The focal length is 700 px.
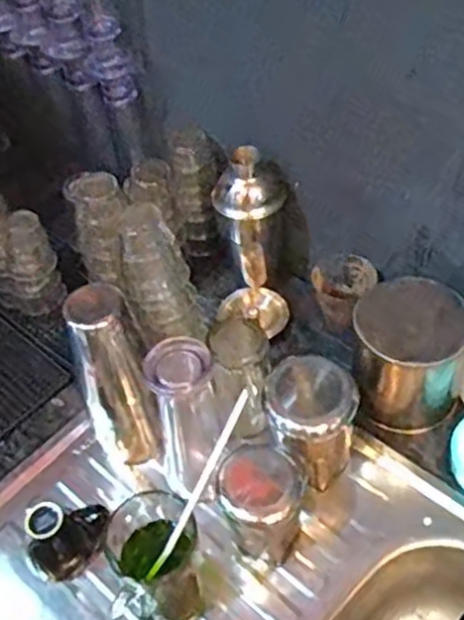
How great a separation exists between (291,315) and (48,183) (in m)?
0.485

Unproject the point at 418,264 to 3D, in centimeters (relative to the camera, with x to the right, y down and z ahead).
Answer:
(19.8, -4.9, 74.8)

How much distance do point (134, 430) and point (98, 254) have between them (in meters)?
0.202

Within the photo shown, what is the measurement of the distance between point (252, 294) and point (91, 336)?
285 millimetres

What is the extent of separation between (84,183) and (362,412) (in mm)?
396

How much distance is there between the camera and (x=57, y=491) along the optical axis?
74.5cm

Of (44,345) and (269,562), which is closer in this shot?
(269,562)

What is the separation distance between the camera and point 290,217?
811 millimetres

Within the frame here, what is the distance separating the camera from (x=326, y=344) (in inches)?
33.88

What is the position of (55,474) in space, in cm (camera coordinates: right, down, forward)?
(-18.8, 17.4, 75.1)

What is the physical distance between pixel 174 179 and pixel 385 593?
50.9 cm

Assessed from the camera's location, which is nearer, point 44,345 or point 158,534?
point 158,534

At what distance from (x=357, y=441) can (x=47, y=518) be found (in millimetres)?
342

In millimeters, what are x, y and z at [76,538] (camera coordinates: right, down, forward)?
(-147, 215, 676)

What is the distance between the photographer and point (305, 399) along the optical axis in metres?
0.663

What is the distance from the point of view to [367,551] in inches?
26.58

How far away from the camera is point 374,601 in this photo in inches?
27.83

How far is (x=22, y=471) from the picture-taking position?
2.473ft

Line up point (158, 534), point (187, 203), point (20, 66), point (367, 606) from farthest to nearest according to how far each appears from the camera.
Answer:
1. point (20, 66)
2. point (187, 203)
3. point (367, 606)
4. point (158, 534)

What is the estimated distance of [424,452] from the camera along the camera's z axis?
0.741m

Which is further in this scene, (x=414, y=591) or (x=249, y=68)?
(x=249, y=68)

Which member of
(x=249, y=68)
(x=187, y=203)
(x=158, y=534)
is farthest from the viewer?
(x=187, y=203)

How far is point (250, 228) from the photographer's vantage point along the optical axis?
2.731 ft
